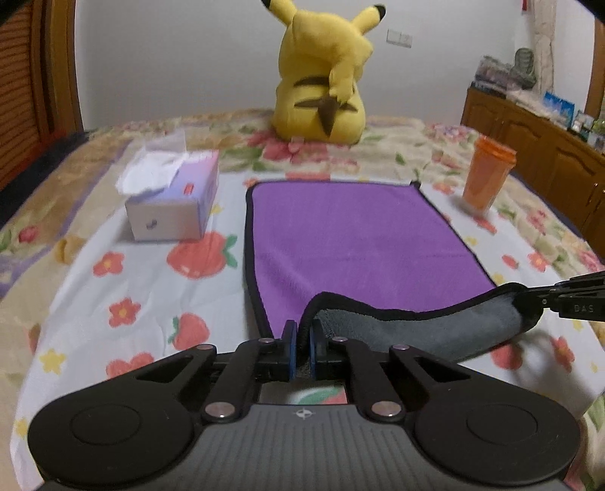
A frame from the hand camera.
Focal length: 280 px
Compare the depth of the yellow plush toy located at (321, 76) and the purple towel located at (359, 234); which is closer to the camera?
purple towel
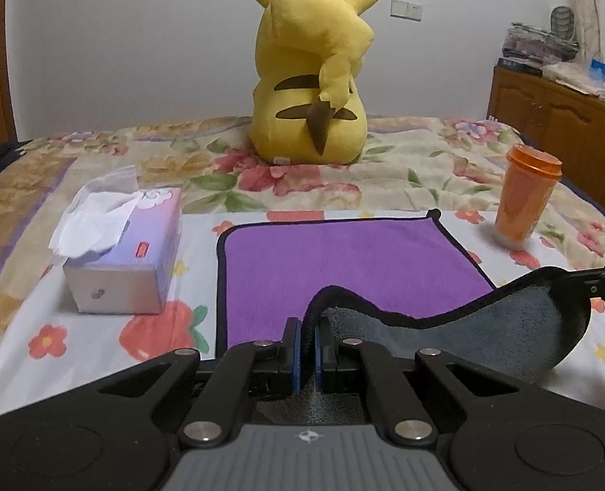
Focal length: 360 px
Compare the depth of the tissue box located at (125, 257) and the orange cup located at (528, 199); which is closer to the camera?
tissue box
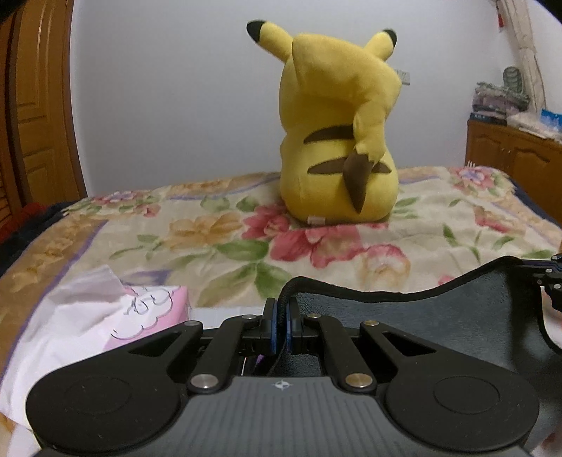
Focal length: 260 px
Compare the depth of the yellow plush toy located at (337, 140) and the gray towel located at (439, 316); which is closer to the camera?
gray towel
